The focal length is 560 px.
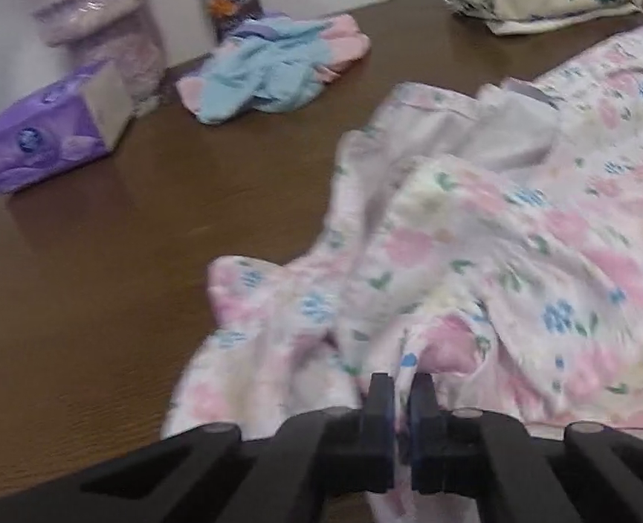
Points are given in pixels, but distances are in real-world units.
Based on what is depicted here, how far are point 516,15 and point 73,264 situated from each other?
0.41m

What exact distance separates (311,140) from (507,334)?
0.822ft

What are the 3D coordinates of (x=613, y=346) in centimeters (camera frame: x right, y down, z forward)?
(10.1, 3.0, 17.3)

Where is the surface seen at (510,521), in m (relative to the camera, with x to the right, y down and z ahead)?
(0.024, 0.035, 0.065)

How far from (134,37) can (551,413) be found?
0.57 m

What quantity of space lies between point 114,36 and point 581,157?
49.0 centimetres

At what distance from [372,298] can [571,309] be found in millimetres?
67

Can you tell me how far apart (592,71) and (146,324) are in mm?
292

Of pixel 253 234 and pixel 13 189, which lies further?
pixel 13 189

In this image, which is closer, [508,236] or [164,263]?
[508,236]

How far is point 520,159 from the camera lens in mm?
268

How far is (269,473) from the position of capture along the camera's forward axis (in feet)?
0.27

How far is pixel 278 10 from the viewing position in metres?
0.65

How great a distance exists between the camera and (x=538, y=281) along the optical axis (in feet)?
0.56

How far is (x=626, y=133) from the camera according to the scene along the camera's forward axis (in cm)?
27.5

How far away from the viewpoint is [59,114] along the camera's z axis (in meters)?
0.43

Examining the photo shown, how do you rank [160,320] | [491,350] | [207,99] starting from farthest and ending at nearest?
[207,99], [160,320], [491,350]

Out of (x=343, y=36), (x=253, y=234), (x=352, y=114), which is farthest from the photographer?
(x=343, y=36)

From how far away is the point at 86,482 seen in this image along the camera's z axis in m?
0.07

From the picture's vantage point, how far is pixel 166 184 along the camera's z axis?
39.3cm

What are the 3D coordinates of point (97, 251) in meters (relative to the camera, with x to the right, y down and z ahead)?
(-0.151, -0.007, 0.349)

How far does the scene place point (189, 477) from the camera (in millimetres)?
78

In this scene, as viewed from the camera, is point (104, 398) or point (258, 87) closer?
point (104, 398)
